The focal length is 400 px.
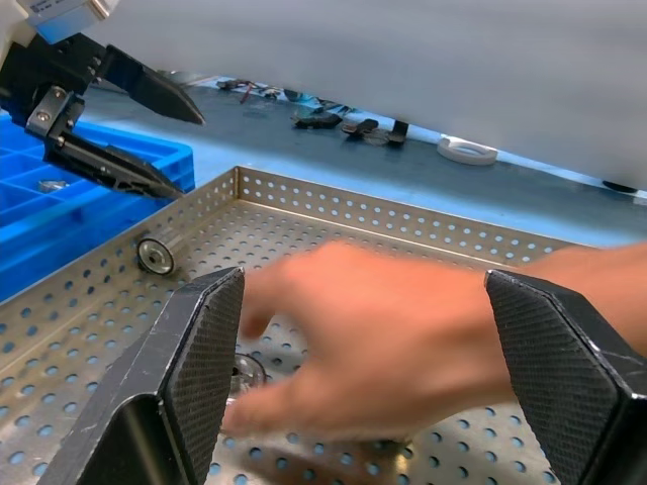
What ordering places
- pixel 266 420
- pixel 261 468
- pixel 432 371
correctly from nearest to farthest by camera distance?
pixel 432 371 < pixel 266 420 < pixel 261 468

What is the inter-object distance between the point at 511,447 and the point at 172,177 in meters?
0.344

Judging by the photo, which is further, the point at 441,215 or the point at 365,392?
the point at 441,215

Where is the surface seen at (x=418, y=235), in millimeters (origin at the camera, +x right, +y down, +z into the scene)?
(106, -7, 403)

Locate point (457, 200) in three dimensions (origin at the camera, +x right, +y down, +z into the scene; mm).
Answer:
(187, -56, 513)

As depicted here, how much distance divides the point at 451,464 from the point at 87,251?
0.931 feet

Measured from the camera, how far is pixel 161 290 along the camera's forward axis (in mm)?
305

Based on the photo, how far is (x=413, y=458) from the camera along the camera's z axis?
8.22 inches

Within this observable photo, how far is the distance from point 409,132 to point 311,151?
9.13 inches

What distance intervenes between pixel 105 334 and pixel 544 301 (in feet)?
0.871

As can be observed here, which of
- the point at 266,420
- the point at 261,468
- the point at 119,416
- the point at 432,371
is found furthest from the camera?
the point at 261,468

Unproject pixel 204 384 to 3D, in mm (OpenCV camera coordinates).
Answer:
(-20, 26, 73)

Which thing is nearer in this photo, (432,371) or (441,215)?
(432,371)

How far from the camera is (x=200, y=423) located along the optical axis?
7.0 centimetres

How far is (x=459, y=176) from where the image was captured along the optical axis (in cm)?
59.4

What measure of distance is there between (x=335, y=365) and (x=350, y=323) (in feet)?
0.055

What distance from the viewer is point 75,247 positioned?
0.289 meters

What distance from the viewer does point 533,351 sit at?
82 mm

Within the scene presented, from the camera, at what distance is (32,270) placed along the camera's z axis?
260 mm

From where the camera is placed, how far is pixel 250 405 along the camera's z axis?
0.173 m

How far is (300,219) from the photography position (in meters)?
0.427

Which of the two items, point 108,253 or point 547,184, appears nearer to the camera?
point 108,253

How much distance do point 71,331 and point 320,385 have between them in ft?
0.651
